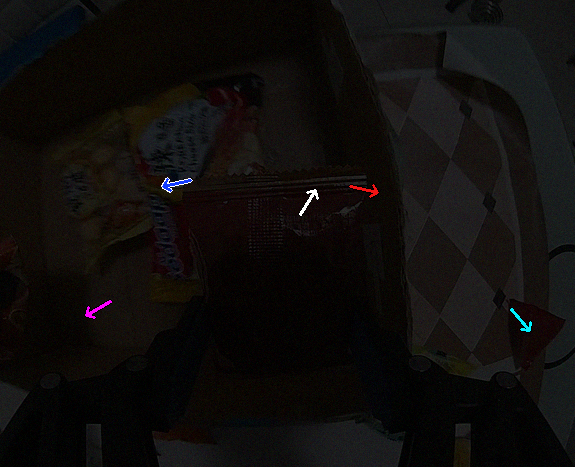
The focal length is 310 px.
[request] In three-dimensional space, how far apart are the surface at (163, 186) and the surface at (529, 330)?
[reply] Roughly 0.323 metres.
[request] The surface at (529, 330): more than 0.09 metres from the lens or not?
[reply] Yes.
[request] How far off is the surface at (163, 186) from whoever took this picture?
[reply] Roughly 0.208 metres.
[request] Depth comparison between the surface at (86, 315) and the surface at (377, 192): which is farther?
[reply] The surface at (86, 315).
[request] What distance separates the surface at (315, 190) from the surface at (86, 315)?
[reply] Roughly 0.290 metres.
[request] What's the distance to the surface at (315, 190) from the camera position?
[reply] Roughly 0.099 metres.
